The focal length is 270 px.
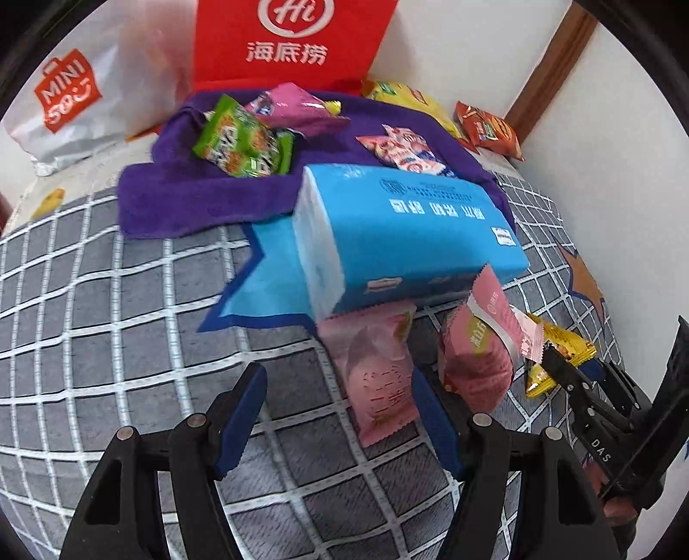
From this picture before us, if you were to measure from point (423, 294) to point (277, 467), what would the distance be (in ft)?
0.42

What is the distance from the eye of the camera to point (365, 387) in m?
0.13

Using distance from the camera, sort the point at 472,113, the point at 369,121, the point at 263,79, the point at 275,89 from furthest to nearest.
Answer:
the point at 472,113, the point at 369,121, the point at 263,79, the point at 275,89

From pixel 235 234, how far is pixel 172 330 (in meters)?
0.08

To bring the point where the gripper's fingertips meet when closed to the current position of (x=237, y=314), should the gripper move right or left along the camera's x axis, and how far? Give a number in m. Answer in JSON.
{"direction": "left", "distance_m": 0.060}

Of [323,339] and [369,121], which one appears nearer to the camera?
[323,339]

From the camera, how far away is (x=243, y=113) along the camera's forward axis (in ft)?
0.49

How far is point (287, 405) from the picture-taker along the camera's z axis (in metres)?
0.13

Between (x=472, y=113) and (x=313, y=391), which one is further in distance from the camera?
(x=472, y=113)

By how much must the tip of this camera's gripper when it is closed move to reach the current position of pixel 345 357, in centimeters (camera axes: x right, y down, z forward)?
(0.3, -0.4, 0.7)

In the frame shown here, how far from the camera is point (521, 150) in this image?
498mm

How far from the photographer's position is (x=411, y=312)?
0.474 feet

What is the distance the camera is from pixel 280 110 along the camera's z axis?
182mm

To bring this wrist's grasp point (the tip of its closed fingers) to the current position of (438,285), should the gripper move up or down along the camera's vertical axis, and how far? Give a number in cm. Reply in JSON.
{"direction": "up", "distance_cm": 4.2}

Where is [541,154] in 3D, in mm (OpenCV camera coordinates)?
(505, -364, 446)

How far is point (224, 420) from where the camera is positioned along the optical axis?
72 millimetres

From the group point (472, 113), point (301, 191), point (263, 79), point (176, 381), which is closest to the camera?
point (176, 381)

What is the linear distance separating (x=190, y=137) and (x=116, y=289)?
0.503 feet

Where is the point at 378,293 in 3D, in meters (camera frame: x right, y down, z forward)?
(0.018, -0.003, 0.127)

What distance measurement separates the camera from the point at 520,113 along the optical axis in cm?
42.1

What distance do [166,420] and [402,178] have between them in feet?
0.66

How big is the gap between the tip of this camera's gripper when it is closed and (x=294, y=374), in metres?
0.03

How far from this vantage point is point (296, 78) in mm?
245

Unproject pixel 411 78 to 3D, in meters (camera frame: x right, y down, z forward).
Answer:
(0.136, -0.421, 0.362)

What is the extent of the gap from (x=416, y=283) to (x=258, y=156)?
0.15m

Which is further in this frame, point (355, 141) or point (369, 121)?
point (369, 121)

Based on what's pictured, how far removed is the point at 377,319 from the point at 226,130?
17.2cm
